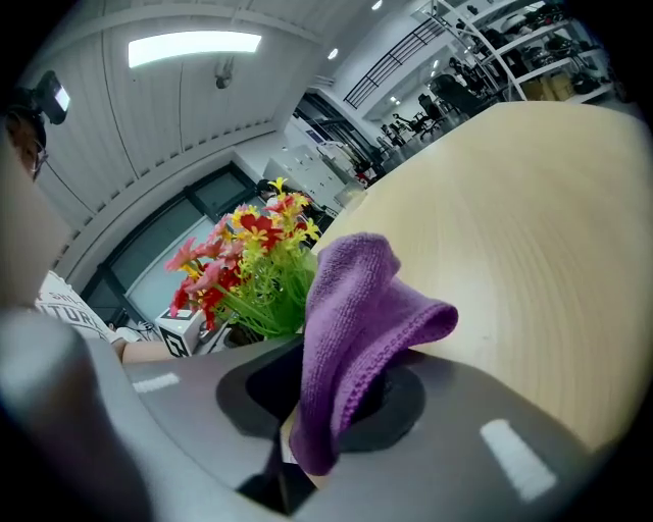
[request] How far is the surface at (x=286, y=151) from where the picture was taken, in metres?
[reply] 2.139 metres.
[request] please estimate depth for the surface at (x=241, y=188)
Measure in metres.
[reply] 2.582 metres.
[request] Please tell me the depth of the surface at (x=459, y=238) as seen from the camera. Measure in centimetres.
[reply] 16.5 centimetres.
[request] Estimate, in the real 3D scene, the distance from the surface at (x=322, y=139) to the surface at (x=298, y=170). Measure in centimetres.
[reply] 239.5 centimetres.
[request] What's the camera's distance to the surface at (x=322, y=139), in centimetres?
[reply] 356.3 centimetres.
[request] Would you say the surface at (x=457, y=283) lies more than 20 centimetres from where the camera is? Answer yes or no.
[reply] No.
